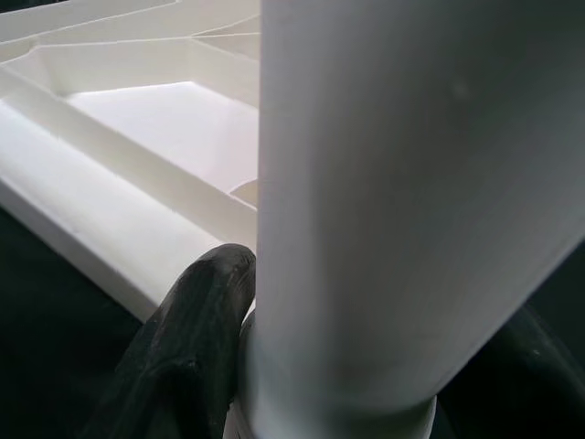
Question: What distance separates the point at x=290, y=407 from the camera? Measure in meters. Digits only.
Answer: 0.062

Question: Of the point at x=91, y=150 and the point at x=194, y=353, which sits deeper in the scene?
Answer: point at x=91, y=150

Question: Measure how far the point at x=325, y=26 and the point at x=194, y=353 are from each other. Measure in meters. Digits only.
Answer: 0.050

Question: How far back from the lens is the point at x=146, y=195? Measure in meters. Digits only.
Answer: 0.176

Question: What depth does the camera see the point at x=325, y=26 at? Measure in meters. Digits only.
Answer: 0.046

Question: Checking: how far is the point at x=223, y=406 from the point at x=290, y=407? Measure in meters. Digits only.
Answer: 0.011

